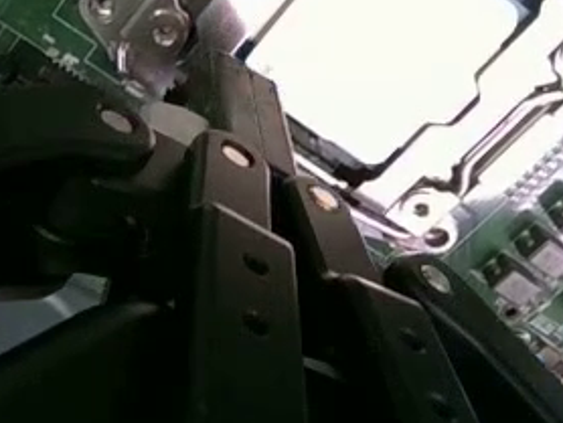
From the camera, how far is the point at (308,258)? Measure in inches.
4.5 inches
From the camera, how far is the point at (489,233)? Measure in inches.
7.8 inches
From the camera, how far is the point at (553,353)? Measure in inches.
8.6 inches
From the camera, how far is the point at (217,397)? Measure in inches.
2.9 inches
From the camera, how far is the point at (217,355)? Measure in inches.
3.1 inches
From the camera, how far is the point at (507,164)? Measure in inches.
7.3 inches
